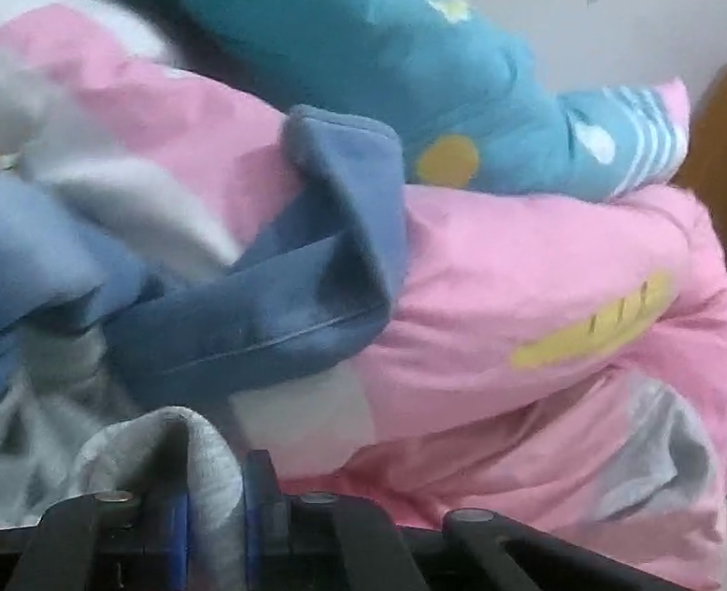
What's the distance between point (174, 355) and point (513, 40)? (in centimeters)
46.2 centimeters

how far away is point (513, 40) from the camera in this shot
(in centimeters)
62.8 centimeters

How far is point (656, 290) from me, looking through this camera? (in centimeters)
58.1 centimeters

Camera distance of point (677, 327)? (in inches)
30.5 inches

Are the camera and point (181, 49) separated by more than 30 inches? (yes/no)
no

